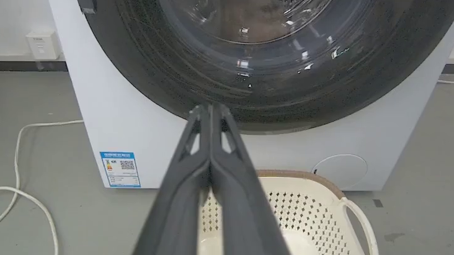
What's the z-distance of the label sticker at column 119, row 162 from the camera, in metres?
0.619 metres
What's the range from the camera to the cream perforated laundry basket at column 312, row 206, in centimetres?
56.3 centimetres
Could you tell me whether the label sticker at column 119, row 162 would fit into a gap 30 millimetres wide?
No
